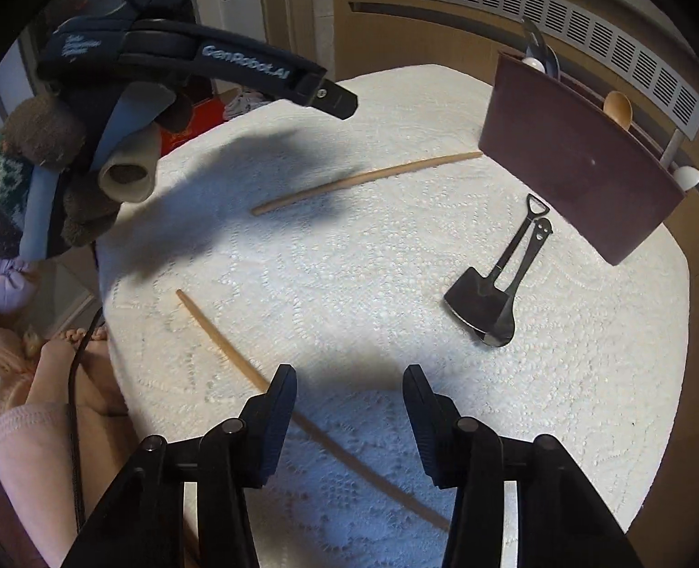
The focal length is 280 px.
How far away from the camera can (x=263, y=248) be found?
0.162m

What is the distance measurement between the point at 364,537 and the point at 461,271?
5.69 inches

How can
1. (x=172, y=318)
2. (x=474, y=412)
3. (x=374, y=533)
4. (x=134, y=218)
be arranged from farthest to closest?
(x=134, y=218) > (x=172, y=318) > (x=474, y=412) > (x=374, y=533)

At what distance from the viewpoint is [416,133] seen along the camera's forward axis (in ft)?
0.791

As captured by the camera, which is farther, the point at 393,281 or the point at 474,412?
the point at 393,281

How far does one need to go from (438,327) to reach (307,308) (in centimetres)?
6.6

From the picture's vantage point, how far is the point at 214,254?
160 mm

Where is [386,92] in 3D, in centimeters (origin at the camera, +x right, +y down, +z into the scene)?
(4.8, -25.4, 30.8)

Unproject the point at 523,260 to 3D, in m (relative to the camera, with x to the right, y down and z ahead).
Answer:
(0.113, -0.016, 0.159)

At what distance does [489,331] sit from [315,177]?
0.157 m

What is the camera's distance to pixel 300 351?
0.128 m

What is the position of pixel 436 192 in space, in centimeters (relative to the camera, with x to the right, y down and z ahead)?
(6.3, -6.7, 19.1)

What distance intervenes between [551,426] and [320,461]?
0.115m

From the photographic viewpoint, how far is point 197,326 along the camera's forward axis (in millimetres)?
133

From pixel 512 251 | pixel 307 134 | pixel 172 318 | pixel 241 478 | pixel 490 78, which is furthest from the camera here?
pixel 490 78

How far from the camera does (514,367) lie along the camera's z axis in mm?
122

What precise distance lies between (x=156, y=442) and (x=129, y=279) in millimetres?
139

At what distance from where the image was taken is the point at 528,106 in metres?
0.160

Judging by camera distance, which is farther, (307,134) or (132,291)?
(307,134)

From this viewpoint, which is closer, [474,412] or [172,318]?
[474,412]

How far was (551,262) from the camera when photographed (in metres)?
0.160

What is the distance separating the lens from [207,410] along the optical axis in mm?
110

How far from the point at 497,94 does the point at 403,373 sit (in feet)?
0.773
